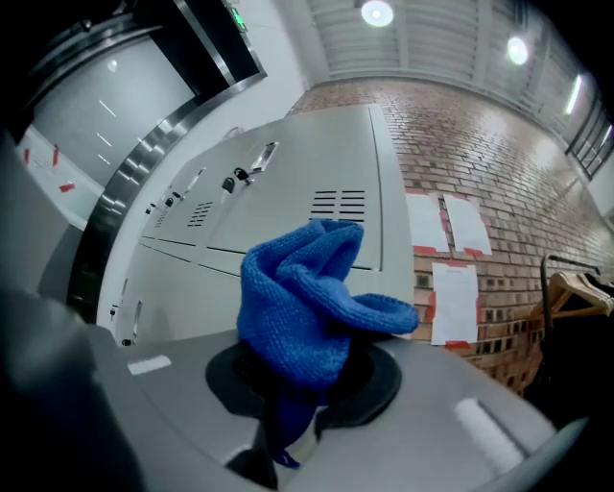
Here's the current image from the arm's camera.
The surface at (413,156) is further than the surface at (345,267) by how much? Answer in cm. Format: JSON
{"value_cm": 62.2}
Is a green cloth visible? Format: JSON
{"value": false}
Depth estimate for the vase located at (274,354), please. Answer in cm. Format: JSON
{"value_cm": null}
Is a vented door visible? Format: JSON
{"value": true}
